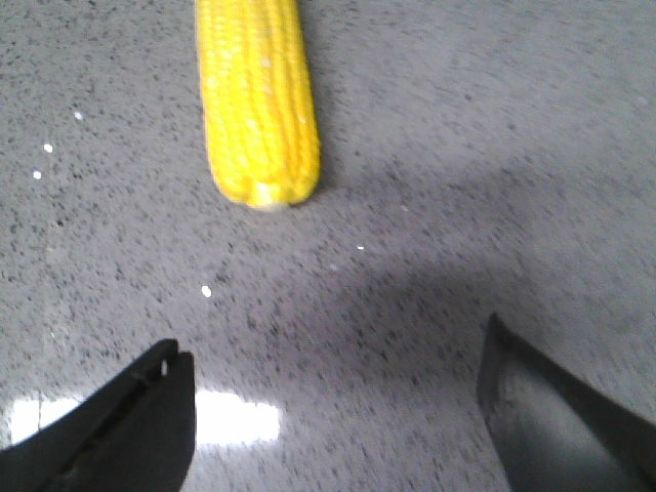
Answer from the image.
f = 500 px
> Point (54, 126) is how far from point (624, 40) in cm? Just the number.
31.0
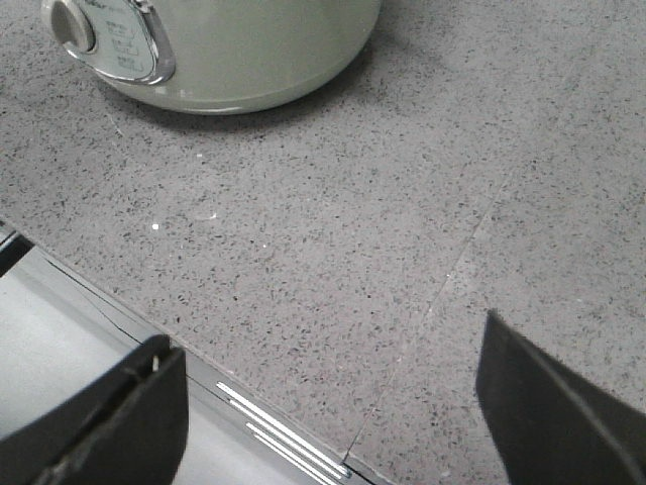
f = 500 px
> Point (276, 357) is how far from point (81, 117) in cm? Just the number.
23.9
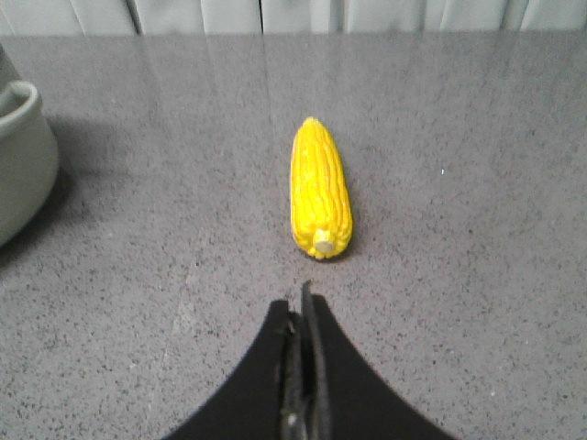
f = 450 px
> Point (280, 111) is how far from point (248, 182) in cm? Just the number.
13.3
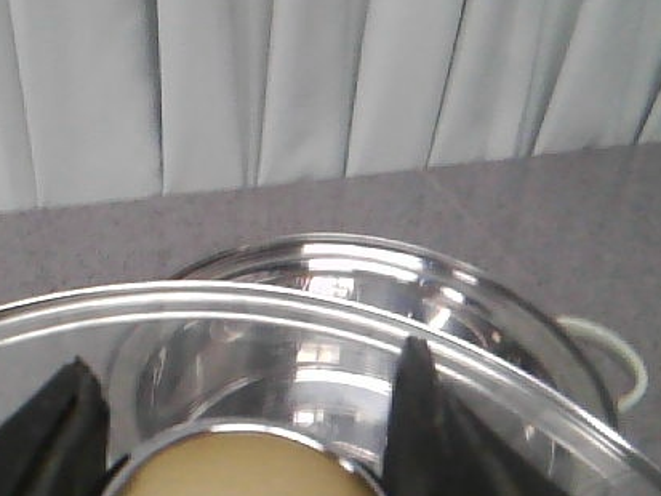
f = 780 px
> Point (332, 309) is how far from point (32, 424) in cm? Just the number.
12.0
